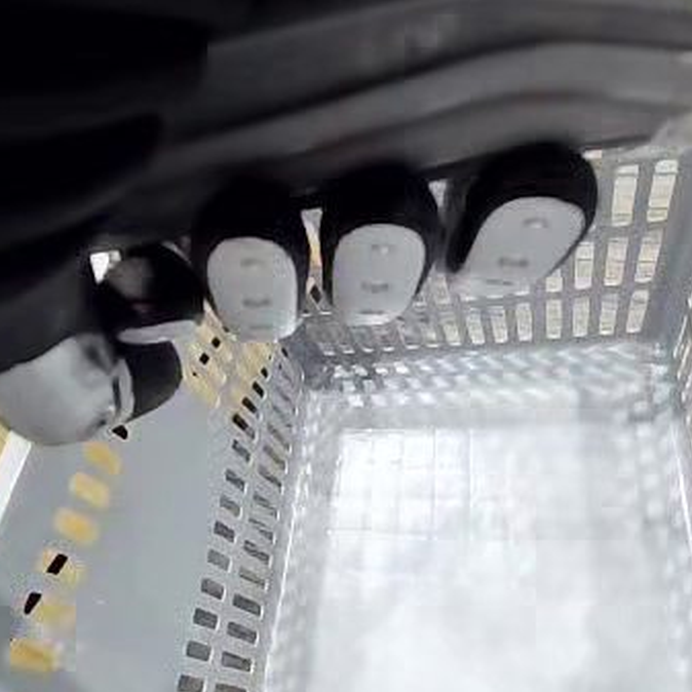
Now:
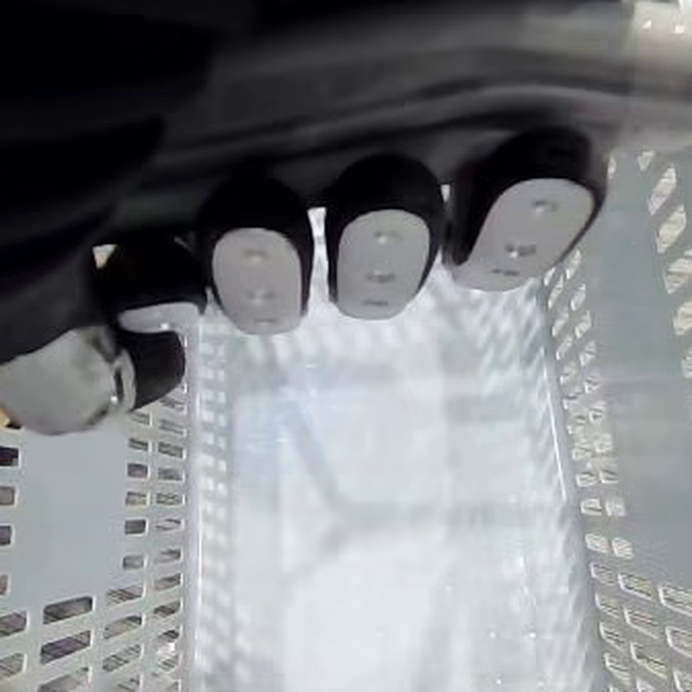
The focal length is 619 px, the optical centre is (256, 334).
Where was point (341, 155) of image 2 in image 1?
on the gripper
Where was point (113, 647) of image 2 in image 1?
out of view
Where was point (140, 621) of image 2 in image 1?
out of view
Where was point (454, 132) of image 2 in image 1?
on the gripper
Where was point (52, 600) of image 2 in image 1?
out of view
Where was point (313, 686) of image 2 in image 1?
out of view
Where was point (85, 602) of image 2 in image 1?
out of view
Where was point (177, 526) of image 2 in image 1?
out of view
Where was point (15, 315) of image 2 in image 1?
on the gripper
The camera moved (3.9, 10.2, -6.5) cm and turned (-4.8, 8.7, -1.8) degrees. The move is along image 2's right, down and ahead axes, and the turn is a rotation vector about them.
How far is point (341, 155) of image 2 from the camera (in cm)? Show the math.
In image 1: it moves with the camera, so can't triangulate
Estimated depth ≈ 8.2 cm
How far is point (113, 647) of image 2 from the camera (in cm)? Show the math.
In image 1: out of view, so can't triangulate
Estimated depth ≈ 27.5 cm
